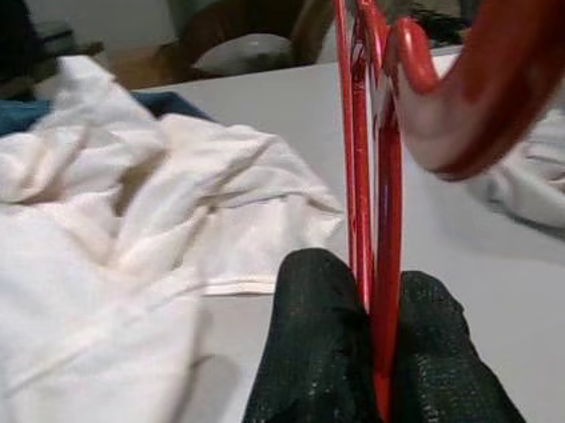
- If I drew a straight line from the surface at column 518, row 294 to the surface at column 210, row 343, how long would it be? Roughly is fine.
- 6 inches
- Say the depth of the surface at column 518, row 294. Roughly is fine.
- 11 inches
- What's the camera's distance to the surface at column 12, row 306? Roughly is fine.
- 10 inches
